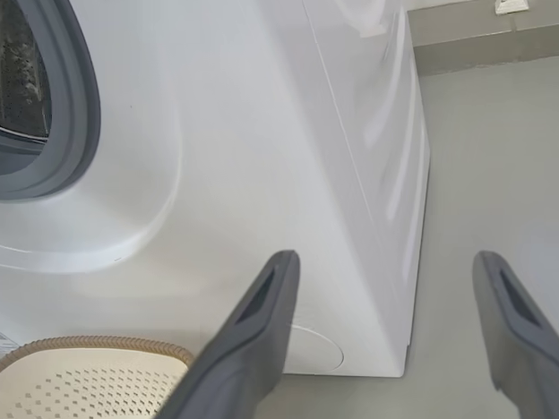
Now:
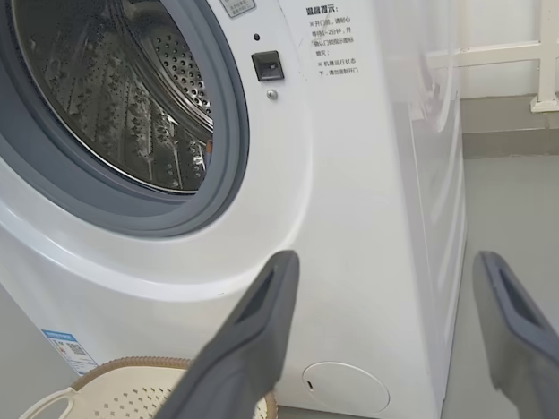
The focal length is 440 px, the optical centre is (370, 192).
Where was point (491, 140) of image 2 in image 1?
[451, 51]
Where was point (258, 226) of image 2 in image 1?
[136, 169]
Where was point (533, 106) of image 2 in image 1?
[497, 7]
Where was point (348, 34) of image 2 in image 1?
out of view
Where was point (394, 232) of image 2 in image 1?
[301, 158]
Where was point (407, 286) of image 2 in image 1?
[333, 227]
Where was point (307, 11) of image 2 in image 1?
out of view
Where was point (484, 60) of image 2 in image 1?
out of view
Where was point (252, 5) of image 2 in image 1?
out of view
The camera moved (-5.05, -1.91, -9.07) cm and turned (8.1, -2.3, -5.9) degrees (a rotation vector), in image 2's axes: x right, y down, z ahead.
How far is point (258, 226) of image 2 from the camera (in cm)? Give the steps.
Same point in image 1: (136, 169)
Lens distortion: small
Corrected for the turn = (136, 169) rotated by (-8.1, 2.3, 5.9) degrees = (159, 208)
Disparity in x = 159 - 258 = -99 px
Pixels from centre = 159 - 370 = -211 px
Depth = (focal length * move right - pixels from centre * move ahead) / disparity = (440 * (-5.05) - (-211) * (-9.07)) / (-99) = (-2222 - 1913.77) / (-99) = -4135.77 / (-99) = 41.8 cm
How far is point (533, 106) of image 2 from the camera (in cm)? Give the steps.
Same point in image 1: (497, 7)
Lens distortion: small
Corrected for the turn = (497, 7) rotated by (-8.1, 2.3, 5.9) degrees = (525, 89)
Disparity in y = 89 - 106 = -17 px
Pixels from centre = 89 - 192 = -103 px
Depth = (focal length * move down - pixels from centre * move ahead) / disparity = (440 * (-1.91) - (-103) * (-9.07)) / (-17) = (-840.4 - 934.21) / (-17) = -1774.61 / (-17) = 104.4 cm
